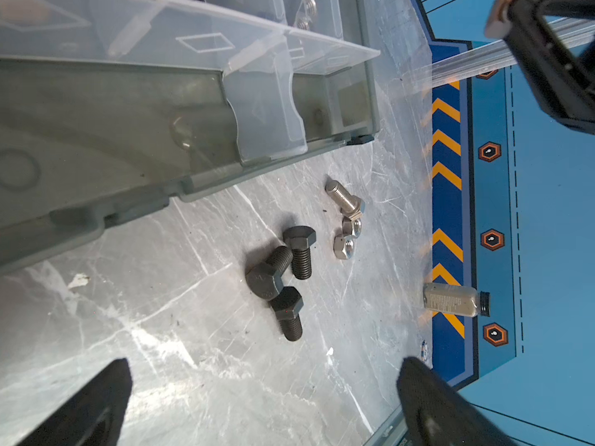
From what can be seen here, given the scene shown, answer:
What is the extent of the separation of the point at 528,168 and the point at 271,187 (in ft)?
2.30

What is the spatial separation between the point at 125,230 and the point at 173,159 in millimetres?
45

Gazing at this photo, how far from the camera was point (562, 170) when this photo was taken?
652 mm

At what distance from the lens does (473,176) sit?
733 millimetres

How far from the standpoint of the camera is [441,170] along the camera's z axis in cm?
77.0

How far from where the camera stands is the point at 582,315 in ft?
2.02

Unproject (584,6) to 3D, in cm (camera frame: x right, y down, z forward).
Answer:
(15.6, -11.2, 17.1)

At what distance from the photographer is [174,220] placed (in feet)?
0.51

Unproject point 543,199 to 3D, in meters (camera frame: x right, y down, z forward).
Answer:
(0.519, -0.048, 0.663)

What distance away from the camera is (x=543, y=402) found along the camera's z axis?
633mm

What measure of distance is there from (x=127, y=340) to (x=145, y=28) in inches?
5.28

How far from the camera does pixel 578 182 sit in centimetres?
63.7

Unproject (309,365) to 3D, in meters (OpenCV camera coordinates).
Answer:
(0.009, 0.125, 0.270)

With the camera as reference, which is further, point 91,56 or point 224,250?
point 224,250

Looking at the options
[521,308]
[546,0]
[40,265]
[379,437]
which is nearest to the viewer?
[40,265]

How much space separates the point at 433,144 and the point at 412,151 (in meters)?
0.26

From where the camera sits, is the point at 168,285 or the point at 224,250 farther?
the point at 224,250

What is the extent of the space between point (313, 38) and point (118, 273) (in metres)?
0.17

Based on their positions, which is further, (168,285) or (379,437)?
(379,437)

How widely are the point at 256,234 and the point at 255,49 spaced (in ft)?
0.38

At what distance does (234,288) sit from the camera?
19.3cm

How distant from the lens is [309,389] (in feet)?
0.89

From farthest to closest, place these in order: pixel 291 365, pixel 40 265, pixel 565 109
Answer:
pixel 291 365
pixel 565 109
pixel 40 265
